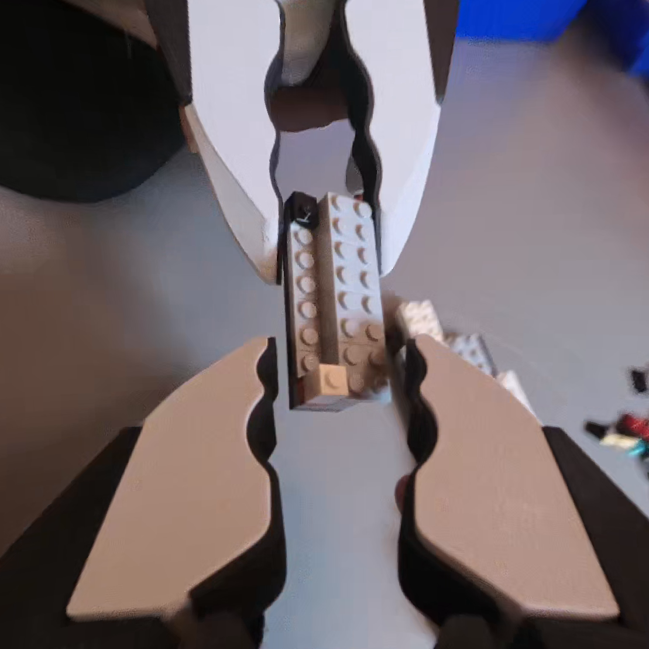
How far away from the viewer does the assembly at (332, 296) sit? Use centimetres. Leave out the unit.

13.5

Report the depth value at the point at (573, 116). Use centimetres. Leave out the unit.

40.3

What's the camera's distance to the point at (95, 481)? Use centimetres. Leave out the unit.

8.0

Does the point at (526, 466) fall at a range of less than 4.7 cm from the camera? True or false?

false

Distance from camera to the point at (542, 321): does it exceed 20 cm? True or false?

true

